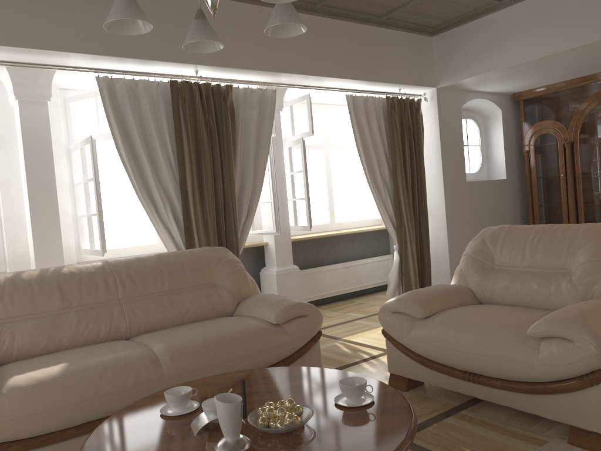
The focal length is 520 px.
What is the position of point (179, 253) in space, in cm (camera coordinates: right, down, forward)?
(-81, 19, 351)

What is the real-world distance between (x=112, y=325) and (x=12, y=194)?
6.02 feet

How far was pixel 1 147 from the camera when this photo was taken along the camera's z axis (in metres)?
4.07

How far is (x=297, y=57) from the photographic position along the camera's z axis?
4.64 m

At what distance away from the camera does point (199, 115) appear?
13.7ft

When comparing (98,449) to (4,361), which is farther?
(4,361)

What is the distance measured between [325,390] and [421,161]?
13.3 feet

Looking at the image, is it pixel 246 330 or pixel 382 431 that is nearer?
pixel 382 431

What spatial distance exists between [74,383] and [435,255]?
4.43 metres

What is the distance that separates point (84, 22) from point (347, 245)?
3644mm

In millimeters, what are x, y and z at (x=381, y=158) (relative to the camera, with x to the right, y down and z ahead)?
(855, -707, 5475)

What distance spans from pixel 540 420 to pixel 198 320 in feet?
6.59

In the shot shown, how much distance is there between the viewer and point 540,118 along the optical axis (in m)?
6.31

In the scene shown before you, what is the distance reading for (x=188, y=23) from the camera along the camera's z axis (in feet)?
13.3

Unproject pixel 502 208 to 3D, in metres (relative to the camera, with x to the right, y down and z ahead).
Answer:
(2.49, -0.21, 6.43)

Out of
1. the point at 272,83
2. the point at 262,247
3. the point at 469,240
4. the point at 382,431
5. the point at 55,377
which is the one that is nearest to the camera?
the point at 382,431

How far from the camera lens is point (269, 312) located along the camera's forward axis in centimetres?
314

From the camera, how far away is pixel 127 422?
6.31 ft

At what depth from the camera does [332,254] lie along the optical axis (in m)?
6.00

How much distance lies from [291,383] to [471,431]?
95cm

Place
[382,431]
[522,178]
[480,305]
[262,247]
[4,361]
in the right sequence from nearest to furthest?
[382,431], [4,361], [480,305], [262,247], [522,178]

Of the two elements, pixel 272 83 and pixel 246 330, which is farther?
pixel 272 83

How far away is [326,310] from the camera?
554 centimetres
